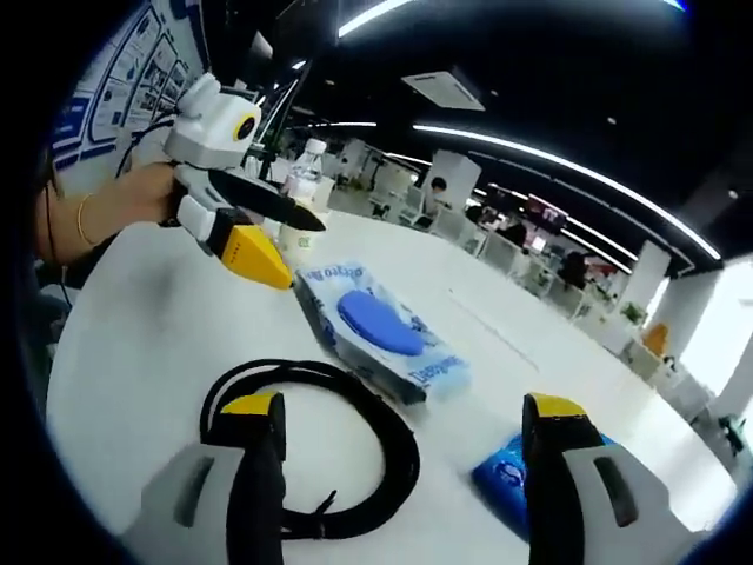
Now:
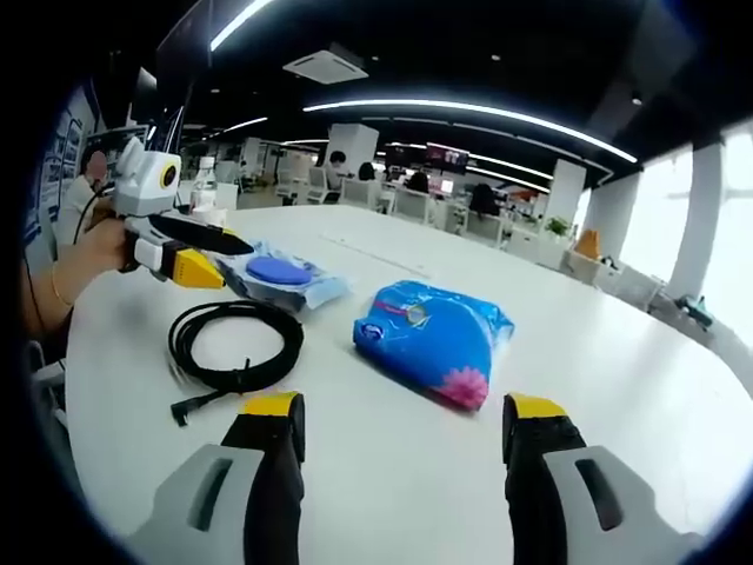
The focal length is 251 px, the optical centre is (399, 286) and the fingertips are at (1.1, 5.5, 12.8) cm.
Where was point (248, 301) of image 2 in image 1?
[330, 366]
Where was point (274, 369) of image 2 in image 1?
[367, 512]
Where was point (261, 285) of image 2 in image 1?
[361, 350]
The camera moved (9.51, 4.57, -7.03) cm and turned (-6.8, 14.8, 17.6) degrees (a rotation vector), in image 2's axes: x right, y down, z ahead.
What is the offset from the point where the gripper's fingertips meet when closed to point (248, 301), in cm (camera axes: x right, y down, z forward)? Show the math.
Match in image 1: (330, 366)
Lens distortion: large, but it has little effect on this depth
Corrected for the turn = (330, 366) rotated by (6.8, -14.8, -17.6) degrees = (284, 369)
Shift in y = 369 - 301 = 68 px
Pixels from centre = 369 - 286 = 83 px
Depth = (focal length * move down - pixels from centre * move ahead) / shift = (251 * 4.57 - 83 * (-7.03)) / 68 = (1147.07 - (-583.49)) / 68 = 1730.56 / 68 = 25.4 cm
Right of the camera ≈ -17.7 cm
Down from the camera ≈ 1.8 cm
From the fingertips = (right, down, depth) - fingertips = (-17.7, 1.8, 25.4) - (1.1, 5.5, 12.8) = (-18.8, -3.7, 12.6) cm
If I closed now, would that point be between the fingertips? no
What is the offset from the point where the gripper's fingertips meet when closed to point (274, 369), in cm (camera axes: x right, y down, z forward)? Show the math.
Match in image 1: (367, 512)
Lens distortion: too large to triangulate
Depth by eye ≈ 17.3 cm
Right of the camera ≈ -9.9 cm
Down from the camera ≈ 6.5 cm
From the fingertips = (right, down, depth) - fingertips = (-9.9, 6.5, 17.3) - (1.1, 5.5, 12.8) = (-11.0, 1.0, 4.5) cm
If I closed now, would that point be between the fingertips? no
